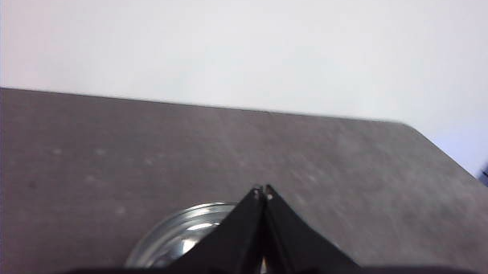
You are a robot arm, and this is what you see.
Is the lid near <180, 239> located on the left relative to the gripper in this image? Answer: Yes.
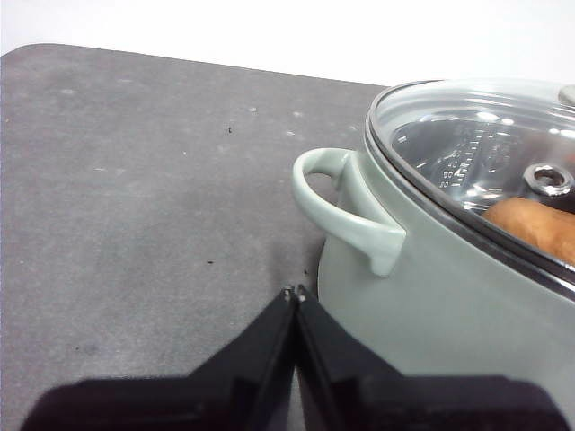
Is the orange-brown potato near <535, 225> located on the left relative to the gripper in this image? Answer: No.
